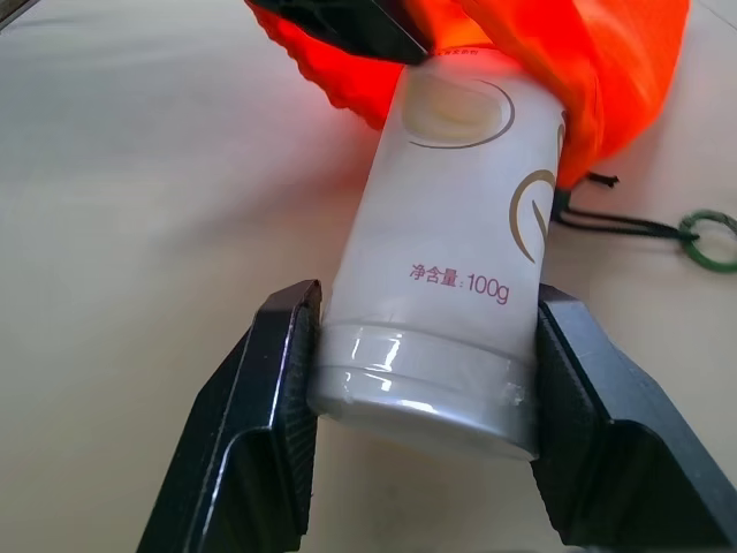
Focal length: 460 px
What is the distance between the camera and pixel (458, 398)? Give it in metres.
Estimated at 0.067 m.
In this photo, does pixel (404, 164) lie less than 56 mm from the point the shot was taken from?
nope
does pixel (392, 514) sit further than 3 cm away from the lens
yep
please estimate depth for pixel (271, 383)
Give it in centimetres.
It's 6.4 cm away.
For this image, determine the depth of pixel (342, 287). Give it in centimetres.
8.5 cm.
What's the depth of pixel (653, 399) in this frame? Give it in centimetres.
6.0 cm from the camera.
